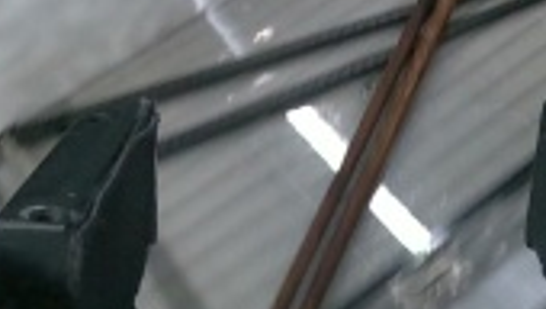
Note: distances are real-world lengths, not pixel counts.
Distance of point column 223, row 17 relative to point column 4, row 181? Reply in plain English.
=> Point column 4, row 181 and point column 223, row 17 sit about 0.11 metres from each other.
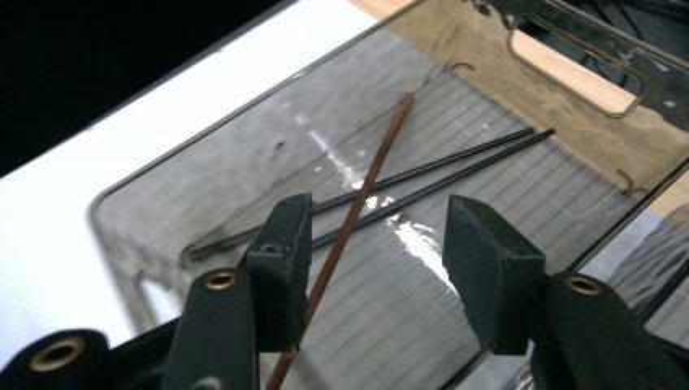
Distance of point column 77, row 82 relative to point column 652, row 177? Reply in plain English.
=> Point column 652, row 177 and point column 77, row 82 sit about 0.44 metres from each other.
